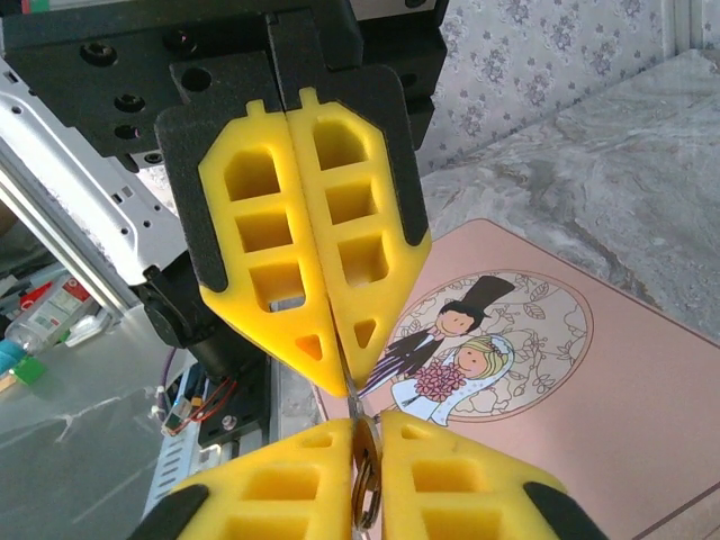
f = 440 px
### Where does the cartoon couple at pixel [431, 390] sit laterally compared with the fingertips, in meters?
For the fingers to line up with the cartoon couple at pixel [431, 390], the hand should shift 0.037 meters right.

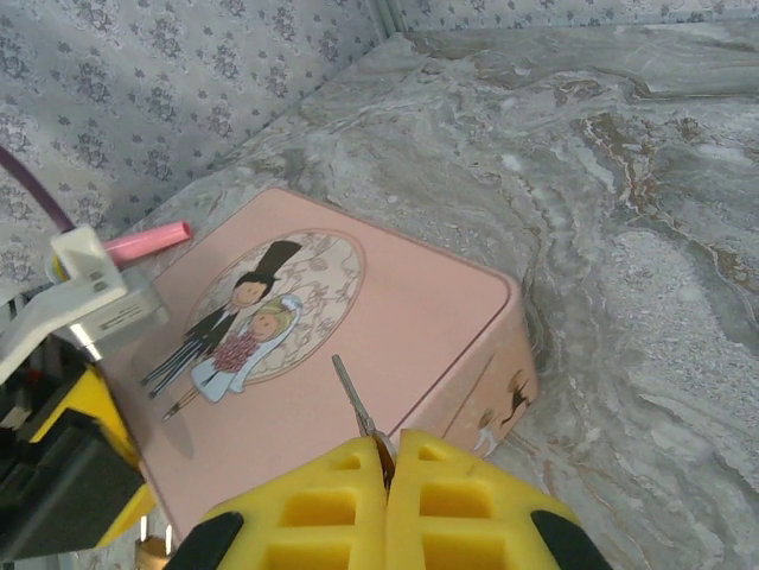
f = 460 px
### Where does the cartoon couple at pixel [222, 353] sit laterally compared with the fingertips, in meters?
For the fingers to line up with the cartoon couple at pixel [222, 353], the hand should shift 0.090 meters left.

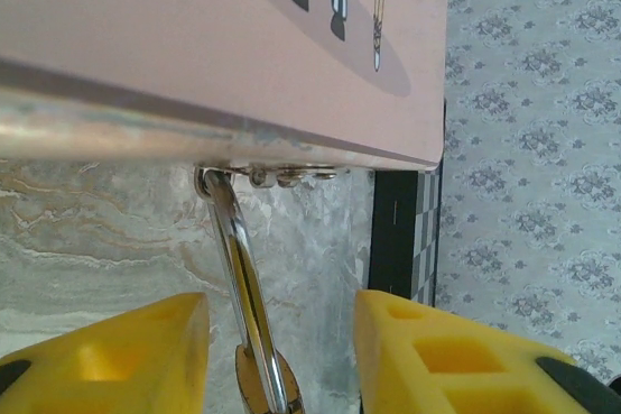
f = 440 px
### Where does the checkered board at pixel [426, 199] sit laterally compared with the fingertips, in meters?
For the fingers to line up with the checkered board at pixel [426, 199], the hand should shift 0.156 meters right.

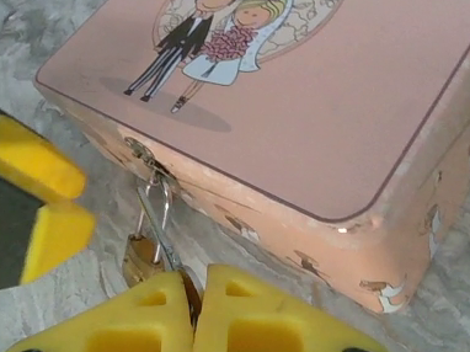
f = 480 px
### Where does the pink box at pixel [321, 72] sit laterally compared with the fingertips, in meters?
For the fingers to line up with the pink box at pixel [321, 72], the hand should shift 0.058 meters right.

